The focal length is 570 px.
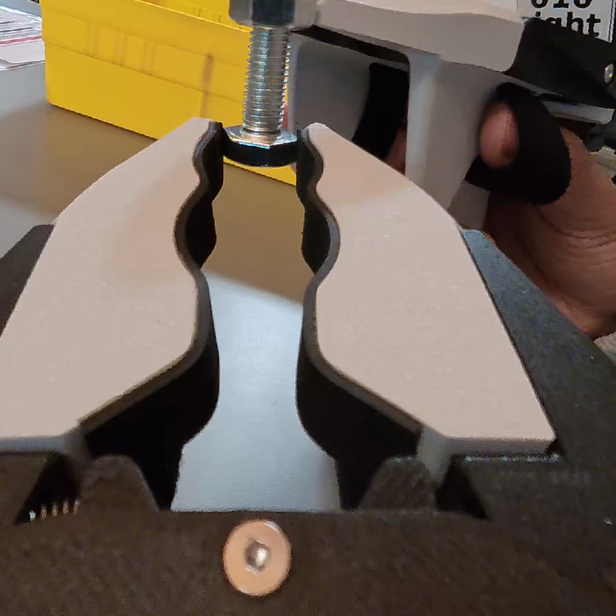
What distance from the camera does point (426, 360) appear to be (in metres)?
0.077

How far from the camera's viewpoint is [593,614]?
0.056 metres

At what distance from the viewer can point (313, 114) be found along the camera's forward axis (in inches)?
6.97

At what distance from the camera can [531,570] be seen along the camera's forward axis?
0.189ft

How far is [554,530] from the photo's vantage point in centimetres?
6.4

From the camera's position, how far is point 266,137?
0.398 ft

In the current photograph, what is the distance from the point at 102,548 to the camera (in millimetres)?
56

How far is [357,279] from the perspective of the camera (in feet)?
0.283
